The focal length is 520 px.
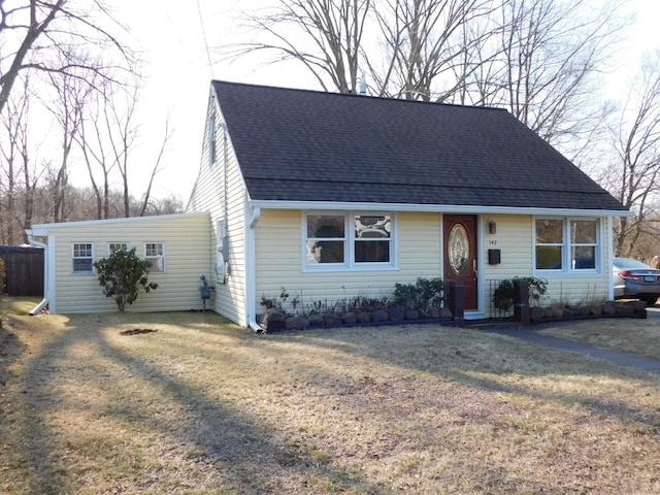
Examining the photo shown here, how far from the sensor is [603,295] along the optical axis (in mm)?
12828

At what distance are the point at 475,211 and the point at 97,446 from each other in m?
8.98

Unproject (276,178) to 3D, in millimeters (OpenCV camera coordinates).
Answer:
(-1046, -1350, 10297)

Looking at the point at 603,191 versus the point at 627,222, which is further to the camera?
the point at 627,222

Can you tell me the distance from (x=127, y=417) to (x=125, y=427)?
29cm

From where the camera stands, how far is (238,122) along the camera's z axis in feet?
38.9

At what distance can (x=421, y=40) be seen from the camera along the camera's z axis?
25.1 m

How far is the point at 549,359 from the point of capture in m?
7.32

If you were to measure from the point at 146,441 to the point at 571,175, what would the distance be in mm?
12470

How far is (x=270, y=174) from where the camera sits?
10.3 meters

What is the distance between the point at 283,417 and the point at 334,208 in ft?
19.4

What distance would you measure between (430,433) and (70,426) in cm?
308

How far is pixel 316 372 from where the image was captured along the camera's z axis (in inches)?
251

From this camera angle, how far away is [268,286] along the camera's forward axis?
1032 cm

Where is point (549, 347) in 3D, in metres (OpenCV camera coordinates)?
(3.53, 1.60, 8.41)

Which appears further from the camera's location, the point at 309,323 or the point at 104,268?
the point at 104,268

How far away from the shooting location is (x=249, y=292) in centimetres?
1011

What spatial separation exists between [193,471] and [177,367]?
3.21m

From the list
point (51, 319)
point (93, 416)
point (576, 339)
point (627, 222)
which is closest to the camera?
point (93, 416)

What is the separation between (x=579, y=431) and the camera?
4398mm

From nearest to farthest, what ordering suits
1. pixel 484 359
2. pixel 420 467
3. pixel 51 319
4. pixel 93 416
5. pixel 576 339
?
1. pixel 420 467
2. pixel 93 416
3. pixel 484 359
4. pixel 576 339
5. pixel 51 319

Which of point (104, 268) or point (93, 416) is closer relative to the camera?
point (93, 416)

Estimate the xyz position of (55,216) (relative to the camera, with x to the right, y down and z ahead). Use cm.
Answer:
(-1485, -170, 2827)
